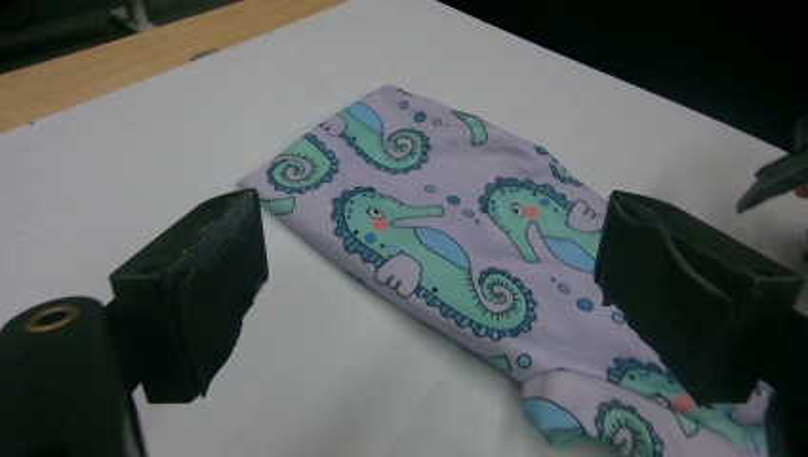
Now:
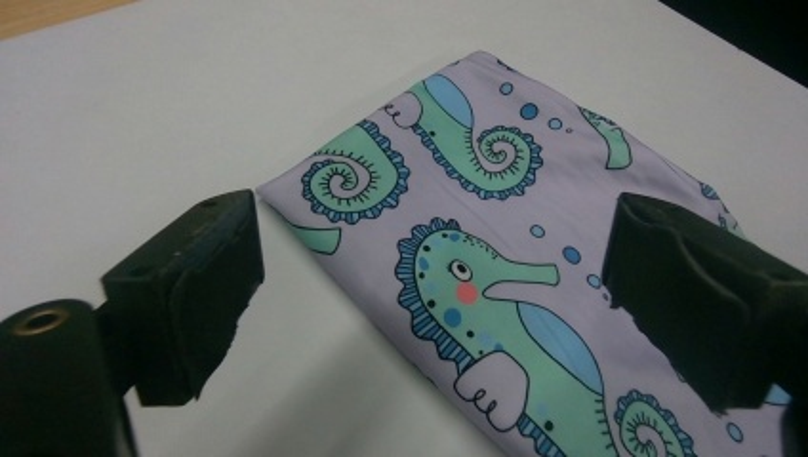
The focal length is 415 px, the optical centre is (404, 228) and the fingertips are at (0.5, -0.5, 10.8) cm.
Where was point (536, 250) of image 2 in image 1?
[428, 199]
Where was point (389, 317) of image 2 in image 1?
[327, 243]
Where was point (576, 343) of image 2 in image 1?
[453, 246]
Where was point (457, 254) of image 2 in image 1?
[372, 204]
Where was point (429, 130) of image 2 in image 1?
[352, 136]
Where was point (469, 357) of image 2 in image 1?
[382, 258]
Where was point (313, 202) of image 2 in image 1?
[275, 184]
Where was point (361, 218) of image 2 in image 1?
[307, 189]
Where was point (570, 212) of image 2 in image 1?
[452, 175]
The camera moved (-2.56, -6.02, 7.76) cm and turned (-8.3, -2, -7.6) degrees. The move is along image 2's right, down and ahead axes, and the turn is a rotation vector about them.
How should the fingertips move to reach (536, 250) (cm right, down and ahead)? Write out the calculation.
Same point in image 1: (428, 199)
Lens distortion: small
With the camera's turn undone = (428, 199) rotated by (8.3, 2, 7.6) degrees = (451, 142)
Disparity in y = 142 − 250 = -108 px
Pixels from centre = 142 − 228 = -86 px
Depth = (focal length × move down − pixels from centre × move ahead) ÷ disparity = (415 × (-6.02) − (-86) × 7.76) ÷ (-108) = (-2498.3 − (-667.36)) ÷ (-108) = -1830.94 ÷ (-108) = 17.0 cm
Right of the camera = (x − centre x) × depth ÷ focal length = (536 − 404) × 17.0 ÷ 415 = 5.4 cm
Down from the camera = (y − centre y) × depth ÷ focal length = (250 − 228) × 17.0 ÷ 415 = 0.9 cm
From the fingertips = (right, down, depth) − fingertips = (5.4, 0.9, 17.0) − (0.5, -0.5, 10.8) = (4.9, 1.4, 6.2) cm
Between the fingers? no
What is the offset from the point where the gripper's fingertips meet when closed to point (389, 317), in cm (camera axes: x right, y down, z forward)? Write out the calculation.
Same point in image 1: (327, 243)
Lens distortion: small
With the camera's turn undone = (327, 243) rotated by (8.3, 2, 7.6) degrees = (344, 174)
Disparity in y = 174 − 317 = -143 px
Pixels from centre = 174 − 228 = -54 px
Depth = (focal length × move down − pixels from centre × move ahead) ÷ disparity = (415 × (-6.02) − (-54) × 7.76) ÷ (-143) = (-2498.3 − (-419.04)) ÷ (-143) = -2079.26 ÷ (-143) = 14.5 cm
Right of the camera = (x − centre x) × depth ÷ focal length = (389 − 404) × 14.5 ÷ 415 = -0.5 cm
Down from the camera = (y − centre y) × depth ÷ focal length = (317 − 228) × 14.5 ÷ 415 = 3.1 cm
From the fingertips = (right, down, depth) − fingertips = (-0.5, 3.1, 14.5) − (0.5, -0.5, 10.8) = (-1.0, 3.6, 3.7) cm
Between the fingers? no
